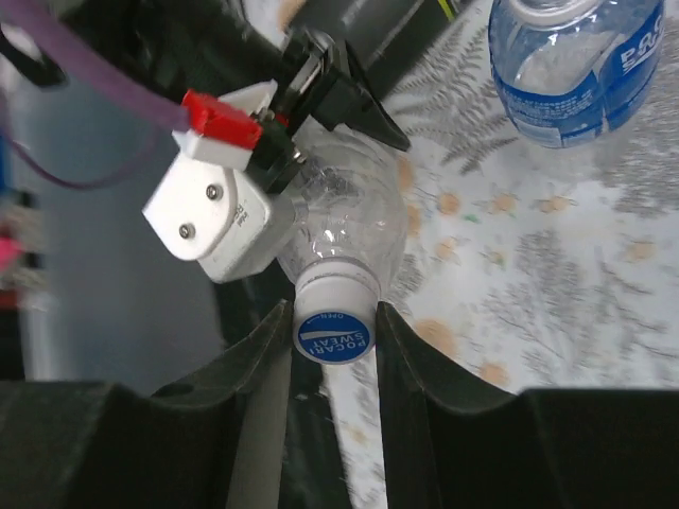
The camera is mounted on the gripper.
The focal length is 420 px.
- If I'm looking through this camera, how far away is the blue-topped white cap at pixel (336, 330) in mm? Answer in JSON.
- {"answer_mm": 132}
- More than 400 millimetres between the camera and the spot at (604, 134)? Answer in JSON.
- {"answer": false}
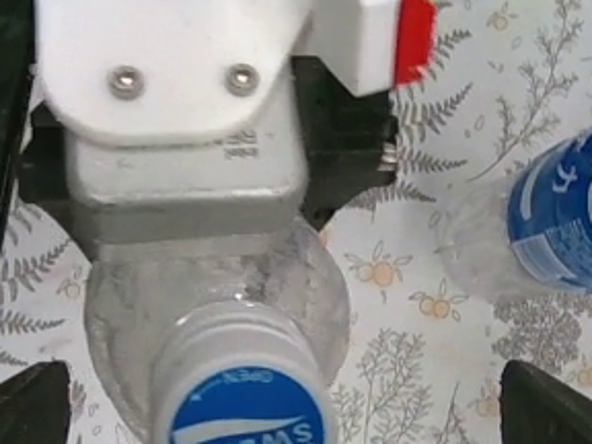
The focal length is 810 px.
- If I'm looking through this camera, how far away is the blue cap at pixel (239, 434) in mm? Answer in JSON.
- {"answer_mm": 123}
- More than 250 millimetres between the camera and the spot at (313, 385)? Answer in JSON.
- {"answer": false}
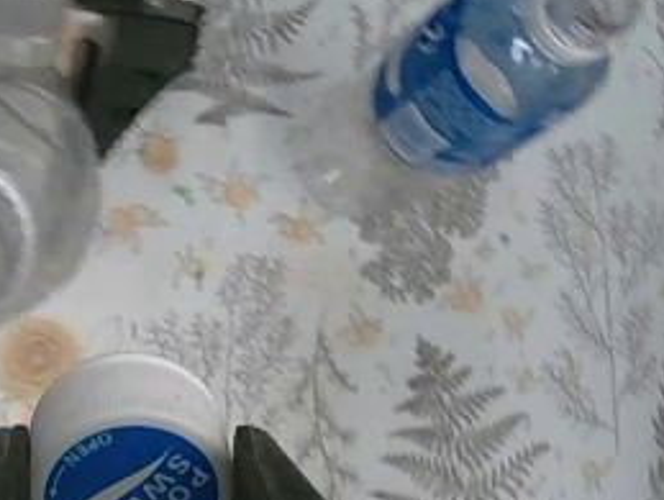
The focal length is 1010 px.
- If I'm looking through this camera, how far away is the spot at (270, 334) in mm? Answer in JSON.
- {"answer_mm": 494}
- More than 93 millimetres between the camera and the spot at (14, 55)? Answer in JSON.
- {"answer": true}
